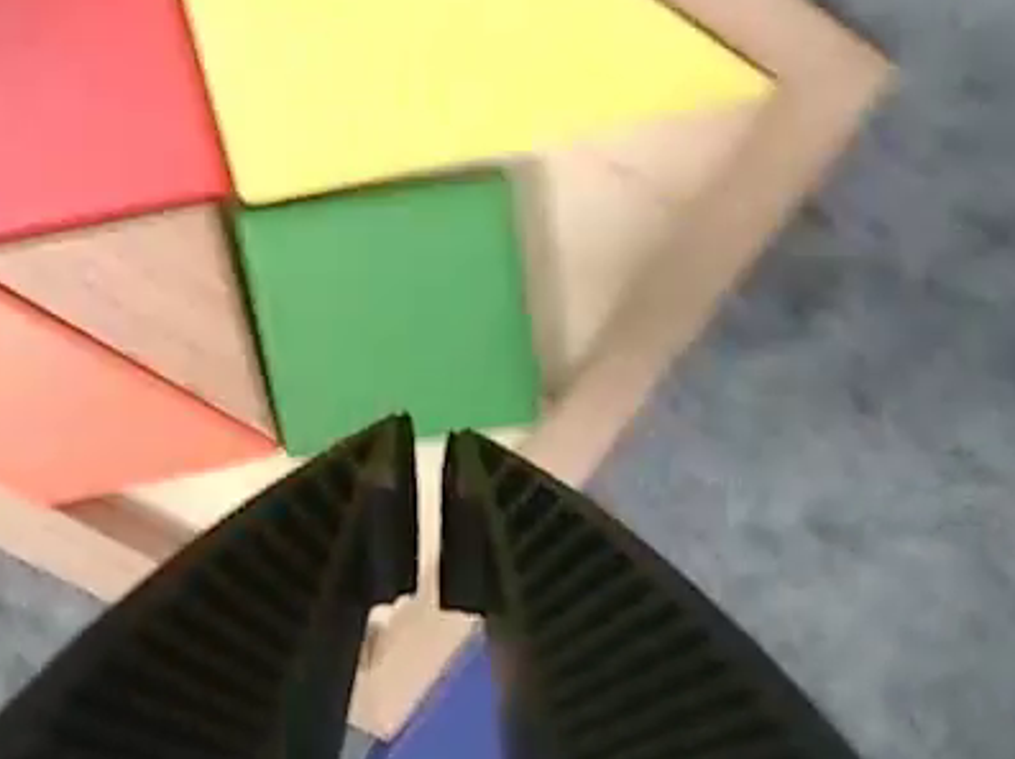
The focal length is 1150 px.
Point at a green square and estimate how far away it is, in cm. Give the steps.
Position in the image: (387, 305)
Edge pixels: (254, 330), (525, 293)
Size in the image = √((525 - 254)² + (330 - 293)²) = 274 px
Real size ≈ 3.7 cm
Depth = focal length × real size / size in the image = 1150 × 3.7 / 274 = 15.5 cm
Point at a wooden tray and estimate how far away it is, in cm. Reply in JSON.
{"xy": [829, 85], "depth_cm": 14.9}
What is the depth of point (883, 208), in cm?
16.4
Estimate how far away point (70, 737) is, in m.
0.082
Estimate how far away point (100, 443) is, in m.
0.162
